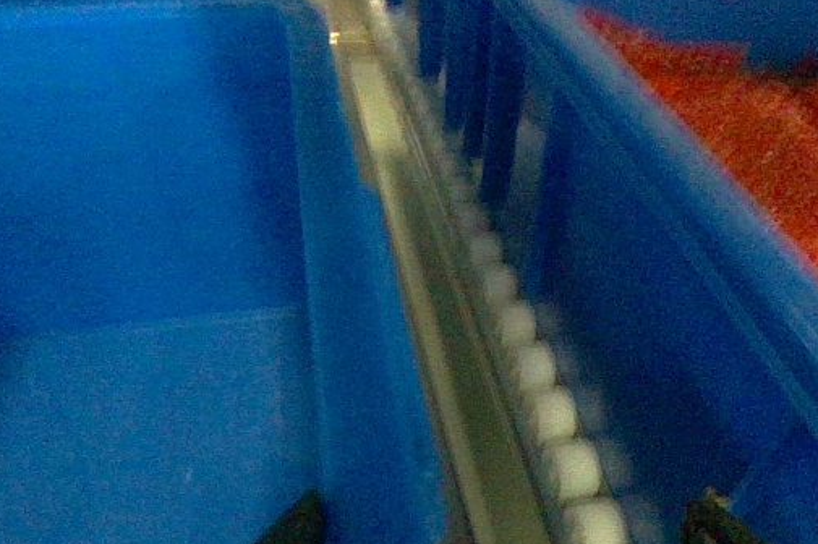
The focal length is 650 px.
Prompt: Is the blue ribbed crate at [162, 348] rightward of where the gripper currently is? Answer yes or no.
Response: No

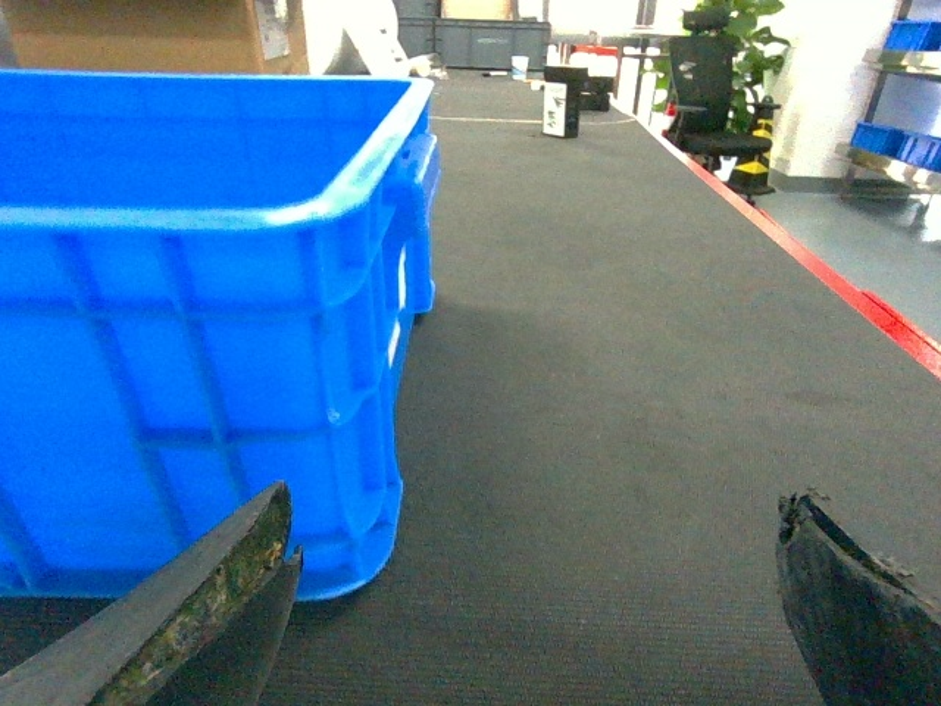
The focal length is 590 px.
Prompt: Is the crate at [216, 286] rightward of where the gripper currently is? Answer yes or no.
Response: No

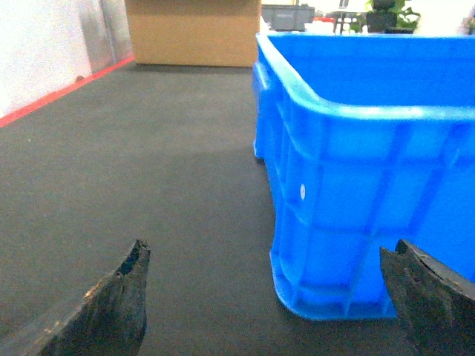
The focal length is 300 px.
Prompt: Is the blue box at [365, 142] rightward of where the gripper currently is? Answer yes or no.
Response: Yes

